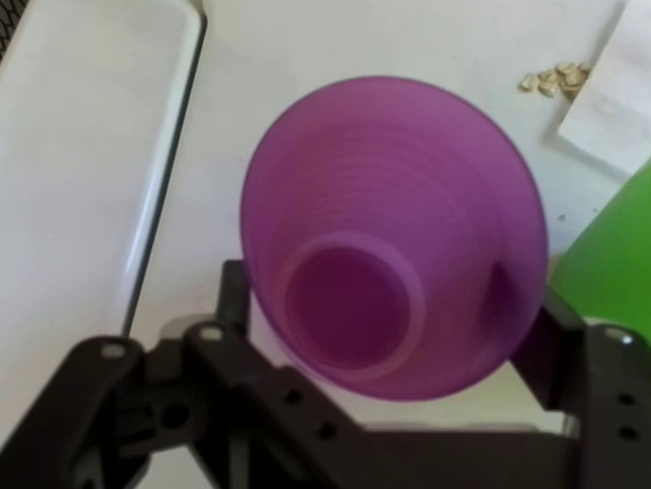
Would the purple cup at (387,168) be more than 40 cm from the camera in this shot? No
How distant is the lime-green cup at (624,274) from the purple cup at (387,168)? Use cm. Leave out the unit. 7
depth of the lime-green cup at (624,274)
Use cm. Leave out the unit. 17
